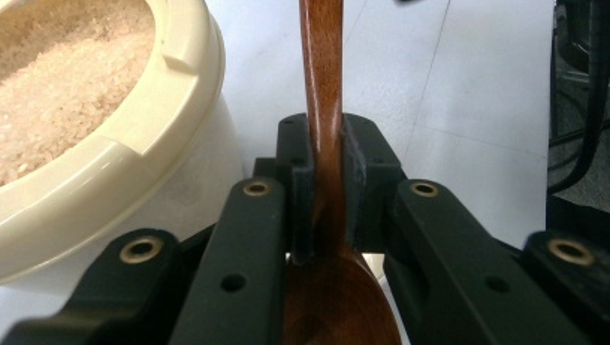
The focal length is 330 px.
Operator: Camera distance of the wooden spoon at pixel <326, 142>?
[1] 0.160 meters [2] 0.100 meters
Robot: [2]
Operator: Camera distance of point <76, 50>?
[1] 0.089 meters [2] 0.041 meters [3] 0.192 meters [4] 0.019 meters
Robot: [3]
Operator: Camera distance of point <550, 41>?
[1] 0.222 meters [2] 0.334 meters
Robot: [2]
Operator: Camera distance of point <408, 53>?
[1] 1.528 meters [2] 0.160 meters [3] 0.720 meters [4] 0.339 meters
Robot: [4]
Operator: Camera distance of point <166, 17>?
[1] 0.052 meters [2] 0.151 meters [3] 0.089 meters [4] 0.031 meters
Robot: [2]
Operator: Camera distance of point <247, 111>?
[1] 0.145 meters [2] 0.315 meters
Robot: [2]
